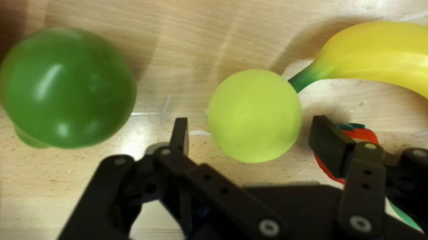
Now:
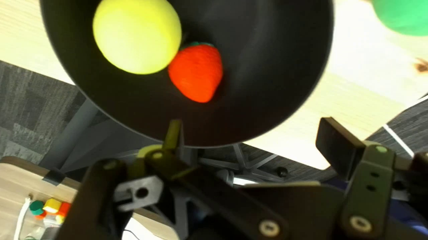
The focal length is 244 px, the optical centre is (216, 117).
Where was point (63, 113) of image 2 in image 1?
out of view
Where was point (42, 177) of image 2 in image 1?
out of view
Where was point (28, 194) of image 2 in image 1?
out of view
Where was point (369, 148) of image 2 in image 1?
on the gripper
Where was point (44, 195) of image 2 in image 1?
out of view
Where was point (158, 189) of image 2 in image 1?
moved
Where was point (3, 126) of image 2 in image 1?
out of view
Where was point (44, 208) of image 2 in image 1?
out of view
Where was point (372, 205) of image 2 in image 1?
on the gripper
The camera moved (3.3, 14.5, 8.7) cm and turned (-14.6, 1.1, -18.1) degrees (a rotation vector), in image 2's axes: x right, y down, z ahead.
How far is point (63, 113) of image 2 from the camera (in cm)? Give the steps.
Same point in image 1: out of view, so can't triangulate
Depth by eye ≈ 152.1 cm
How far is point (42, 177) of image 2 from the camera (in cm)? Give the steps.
Same point in image 1: out of view, so can't triangulate
Depth by eye ≈ 73.1 cm
